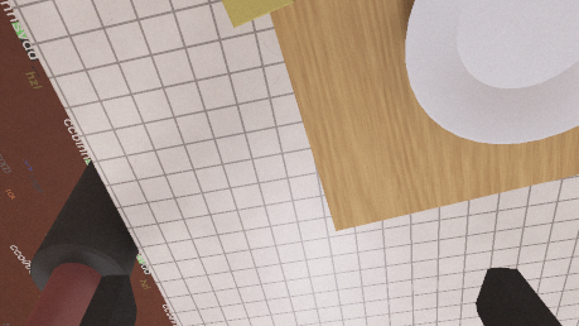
> What's the straight-line gap from fingertip to the plate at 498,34?
A: 16 cm
B: 27 cm
B
> fingertips—the surface at 346,89 distance?
A: 24 cm
B: 44 cm
A
> Distance between end-effector fingertips and the surface at 231,118?
A: 14 cm
B: 25 cm
B
> What's the approach-axis offset to the surface at 549,101 from the fingertips?
A: 37 cm
B: 63 cm
C: 107 cm
D: 22 cm
D
